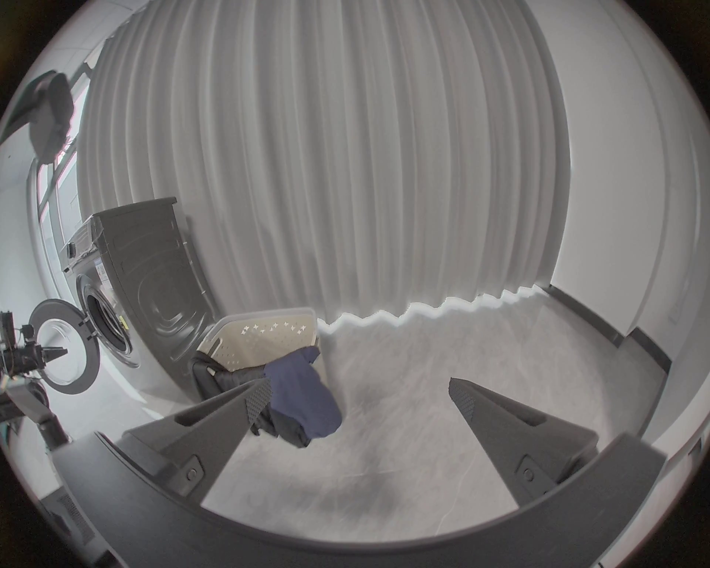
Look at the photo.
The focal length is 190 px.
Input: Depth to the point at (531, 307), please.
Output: I'd estimate 104.1 centimetres.
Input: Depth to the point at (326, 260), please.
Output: I'd estimate 92.5 centimetres.
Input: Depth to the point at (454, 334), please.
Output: I'd estimate 95.5 centimetres.
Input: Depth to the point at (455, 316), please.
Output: I'd estimate 108.6 centimetres.
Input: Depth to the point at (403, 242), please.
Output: I'd estimate 89.2 centimetres.
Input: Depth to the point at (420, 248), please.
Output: I'd estimate 94.9 centimetres.
